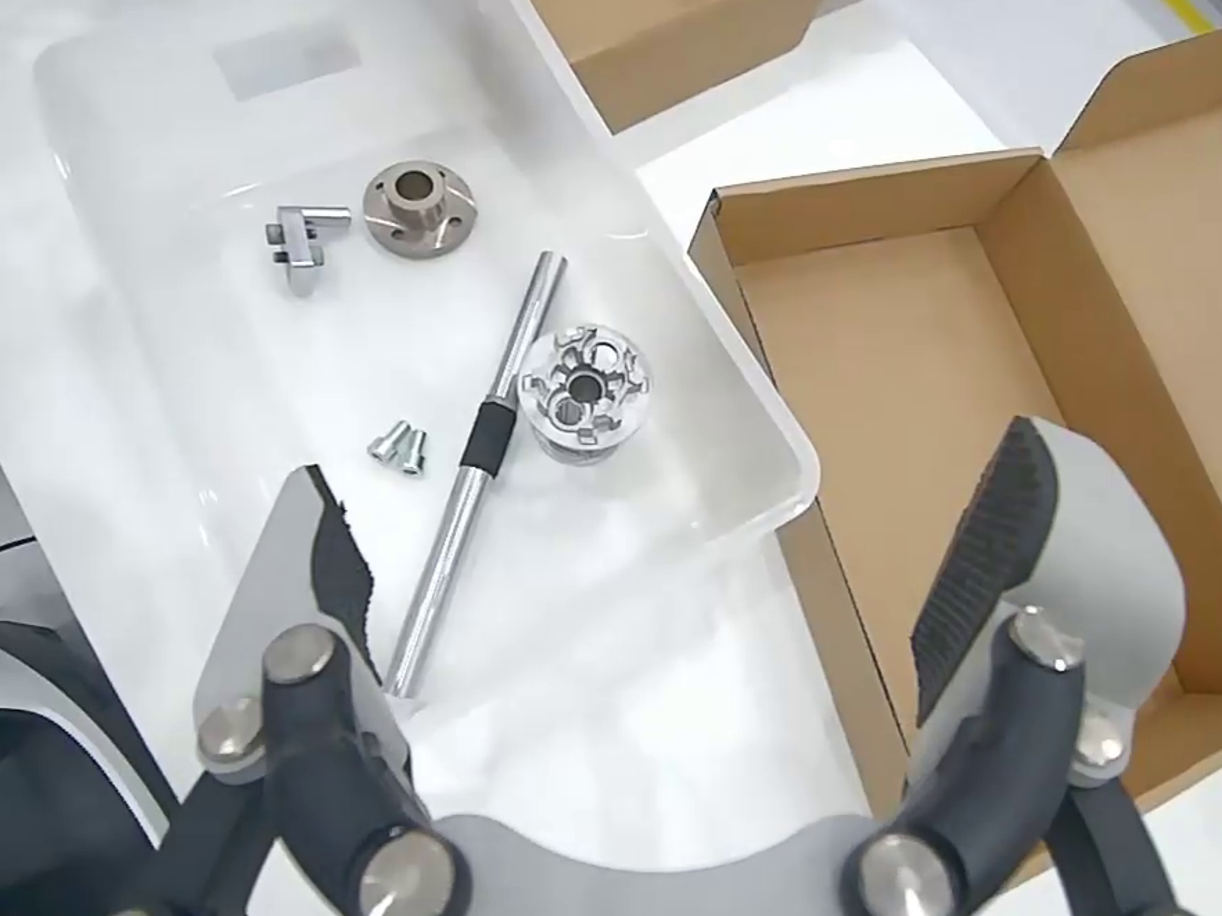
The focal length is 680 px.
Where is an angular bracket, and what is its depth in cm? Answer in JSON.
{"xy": [301, 233], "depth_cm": 32.3}
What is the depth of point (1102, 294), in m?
0.363
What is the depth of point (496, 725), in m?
0.289
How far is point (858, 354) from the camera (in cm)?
38.7
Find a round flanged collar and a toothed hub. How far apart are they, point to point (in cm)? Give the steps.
Round flanged collar: at (417, 209), depth ≈ 33.4 cm
Toothed hub: at (582, 387), depth ≈ 29.4 cm
Difference in the image plane ≈ 12.8 cm
Depth difference = 33.4 − 29.4 = 4.0 cm
Total distance = √(difference in the image plane² + depth difference²) = √(12.8² + 4.0²) = 13.4 cm
